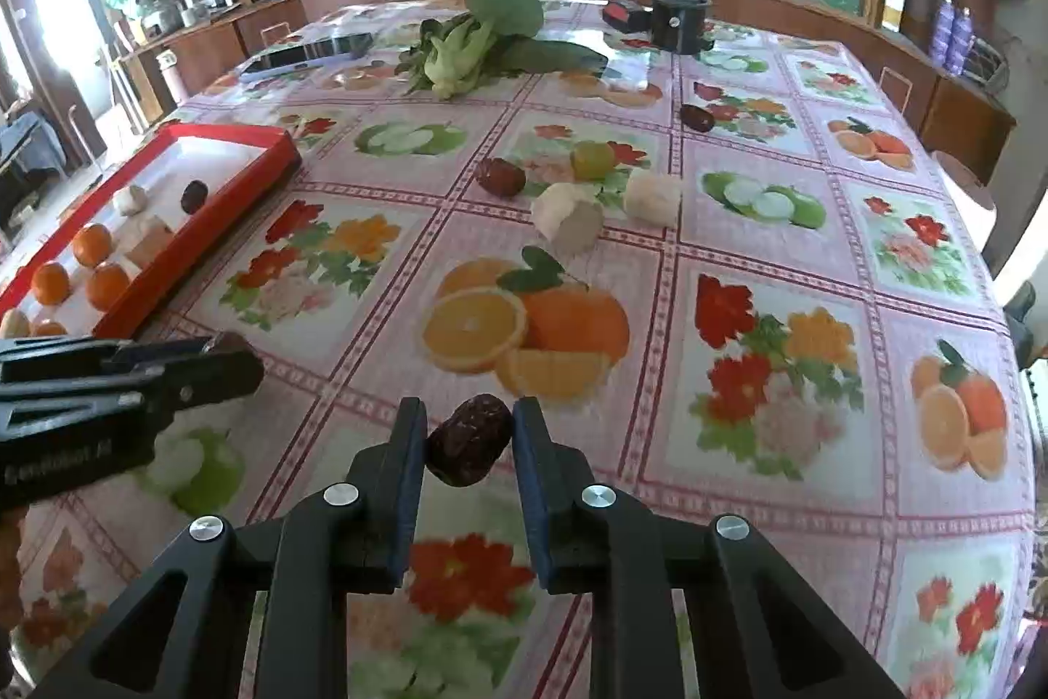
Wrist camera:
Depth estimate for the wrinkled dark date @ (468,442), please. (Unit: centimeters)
Roughly 11.0cm
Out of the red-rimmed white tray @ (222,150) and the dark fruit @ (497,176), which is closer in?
The dark fruit
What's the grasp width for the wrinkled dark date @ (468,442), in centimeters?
Roughly 1.6cm
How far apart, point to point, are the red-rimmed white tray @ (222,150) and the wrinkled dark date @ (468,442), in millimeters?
Roughly 348mm
